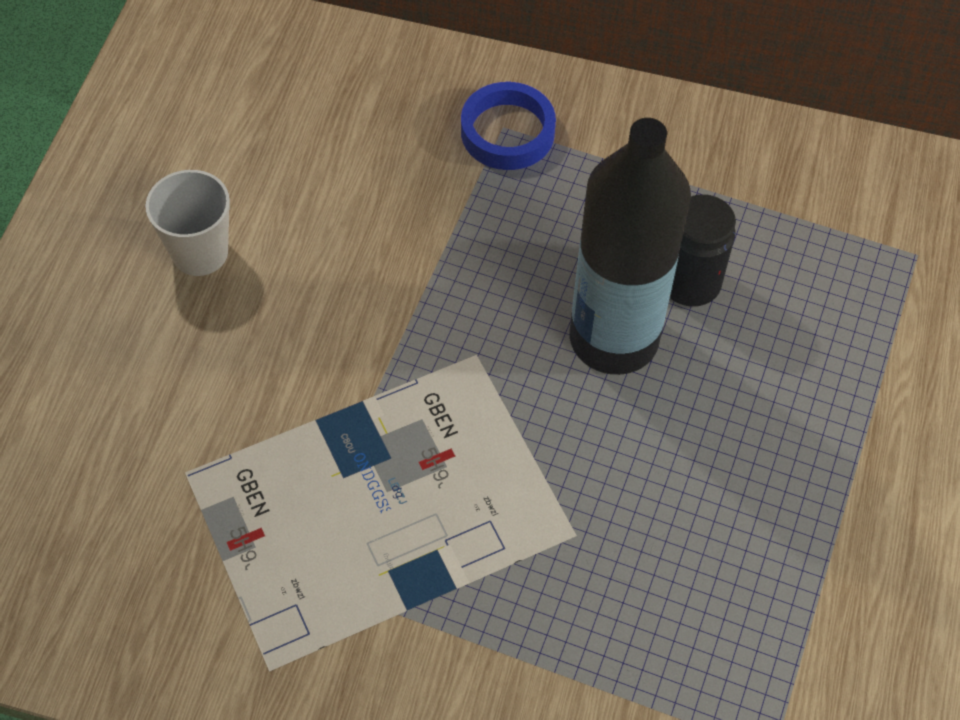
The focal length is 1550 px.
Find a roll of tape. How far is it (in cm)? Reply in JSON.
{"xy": [515, 98], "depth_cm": 164.3}
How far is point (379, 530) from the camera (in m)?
1.399
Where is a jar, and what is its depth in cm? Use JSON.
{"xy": [703, 251], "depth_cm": 144.4}
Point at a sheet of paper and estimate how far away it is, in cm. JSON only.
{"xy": [376, 510], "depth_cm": 140.9}
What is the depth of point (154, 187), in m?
1.488
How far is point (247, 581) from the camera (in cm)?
137.2
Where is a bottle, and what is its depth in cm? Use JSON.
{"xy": [628, 252], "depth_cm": 130.9}
